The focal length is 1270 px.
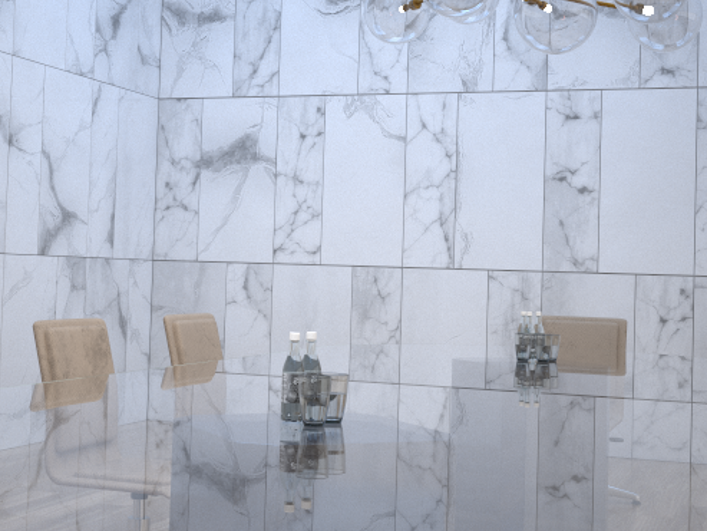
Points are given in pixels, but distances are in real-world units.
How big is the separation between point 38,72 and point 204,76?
1765 mm

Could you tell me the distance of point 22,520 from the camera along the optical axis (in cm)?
178

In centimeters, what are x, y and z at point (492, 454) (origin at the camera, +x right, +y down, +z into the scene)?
(28, 38, 263)

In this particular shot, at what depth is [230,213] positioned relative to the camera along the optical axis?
31.4 ft

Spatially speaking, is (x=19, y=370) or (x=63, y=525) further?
(x=19, y=370)

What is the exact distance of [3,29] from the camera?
25.5 feet

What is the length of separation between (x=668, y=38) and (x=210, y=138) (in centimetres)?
529

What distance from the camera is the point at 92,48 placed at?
8.80 metres

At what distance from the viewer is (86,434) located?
271 cm

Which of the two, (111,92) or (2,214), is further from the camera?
(111,92)

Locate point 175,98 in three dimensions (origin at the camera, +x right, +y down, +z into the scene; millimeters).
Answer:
(-1376, -1293, 9749)

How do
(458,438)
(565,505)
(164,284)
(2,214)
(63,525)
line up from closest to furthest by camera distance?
(63,525)
(565,505)
(458,438)
(2,214)
(164,284)

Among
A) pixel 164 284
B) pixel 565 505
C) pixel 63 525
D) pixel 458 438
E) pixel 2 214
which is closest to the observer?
pixel 63 525

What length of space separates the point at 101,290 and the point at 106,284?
91 mm

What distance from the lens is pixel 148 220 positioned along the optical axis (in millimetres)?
9672

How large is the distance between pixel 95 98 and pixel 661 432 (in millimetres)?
6485

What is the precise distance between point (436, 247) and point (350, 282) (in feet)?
2.26

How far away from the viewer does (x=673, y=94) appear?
855 cm

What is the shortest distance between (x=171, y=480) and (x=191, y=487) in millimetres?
78

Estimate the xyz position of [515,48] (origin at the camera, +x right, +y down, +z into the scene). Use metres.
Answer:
(1.13, -1.52, 8.89)

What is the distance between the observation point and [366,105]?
924 cm

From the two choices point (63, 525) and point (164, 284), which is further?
point (164, 284)

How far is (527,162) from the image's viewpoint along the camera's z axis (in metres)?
8.86
